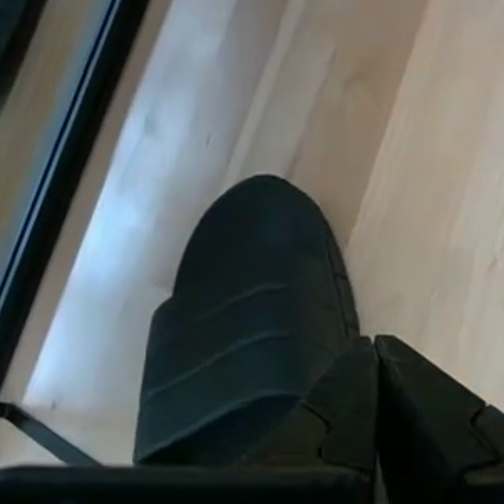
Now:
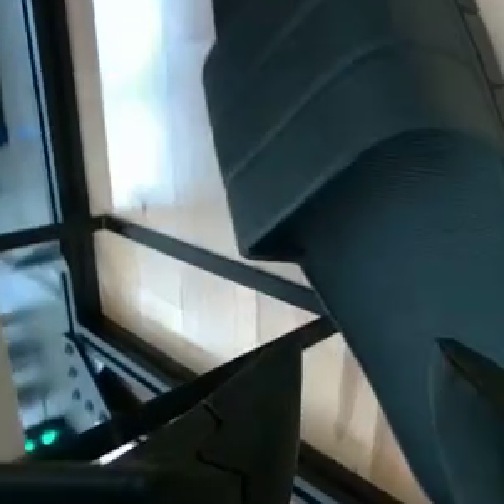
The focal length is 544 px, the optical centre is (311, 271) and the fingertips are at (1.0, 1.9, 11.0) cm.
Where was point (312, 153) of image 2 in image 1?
[211, 395]
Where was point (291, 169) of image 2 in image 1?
[194, 403]
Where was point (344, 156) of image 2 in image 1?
[233, 403]
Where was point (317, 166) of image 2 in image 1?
[212, 405]
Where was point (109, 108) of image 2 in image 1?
[63, 313]
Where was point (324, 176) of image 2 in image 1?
[214, 414]
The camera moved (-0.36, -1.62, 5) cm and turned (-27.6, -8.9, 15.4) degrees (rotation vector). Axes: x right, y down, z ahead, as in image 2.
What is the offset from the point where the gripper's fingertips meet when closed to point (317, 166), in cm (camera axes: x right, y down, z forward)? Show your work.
Match in image 1: (212, 405)
Lens distortion: small, but there's too little parallax to triangulate reliably
Estimated depth ≈ 14.0 cm
Right of the camera = (x − centre x) × depth ÷ focal length = (317 − 311) × 14.0 ÷ 544 = 0.2 cm
Down from the camera = (y − centre y) × depth ÷ focal length = (166 − 271) × 14.0 ÷ 544 = -2.7 cm
From the fingertips = (right, down, depth) − fingertips = (0.2, -2.7, 14.0) − (1.0, 1.9, 11.0) = (-0.8, -4.6, 3.0) cm
Would the fingertips close on that exact spot? no
